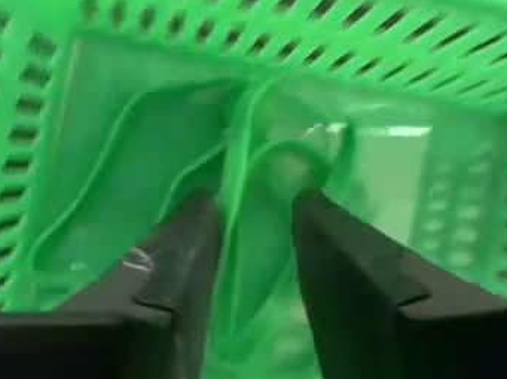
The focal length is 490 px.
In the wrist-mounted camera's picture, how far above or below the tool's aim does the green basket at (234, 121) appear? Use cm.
Up: 1.2 cm.
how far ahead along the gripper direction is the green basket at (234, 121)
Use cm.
3.1 cm.
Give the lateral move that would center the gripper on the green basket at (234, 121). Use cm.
Left: 0.6 cm.
